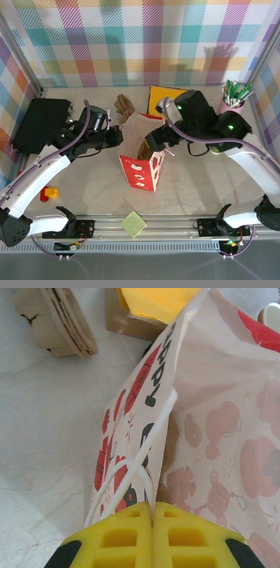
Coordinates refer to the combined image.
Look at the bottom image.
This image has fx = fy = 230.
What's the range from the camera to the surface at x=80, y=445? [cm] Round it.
That's 32 centimeters.

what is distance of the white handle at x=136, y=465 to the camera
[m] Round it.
Depth: 0.10 meters.

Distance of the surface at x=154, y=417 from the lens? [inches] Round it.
Maybe 4 inches.

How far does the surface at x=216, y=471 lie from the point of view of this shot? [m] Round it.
That's 0.24 meters.

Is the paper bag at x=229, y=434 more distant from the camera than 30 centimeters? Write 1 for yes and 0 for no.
0

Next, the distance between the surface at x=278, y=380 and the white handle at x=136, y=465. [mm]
Best guess: 153 millimeters.

